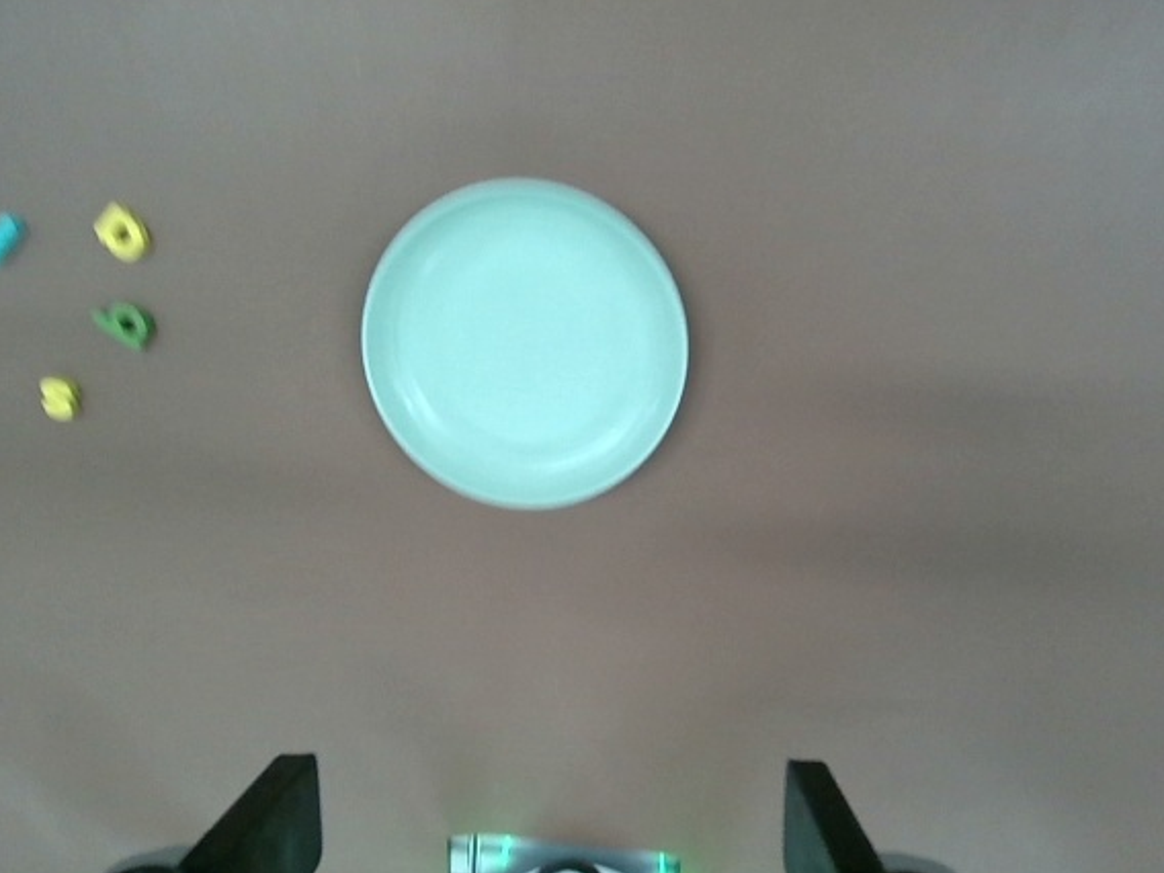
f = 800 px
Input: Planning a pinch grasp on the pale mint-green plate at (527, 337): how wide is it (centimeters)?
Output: 19.9
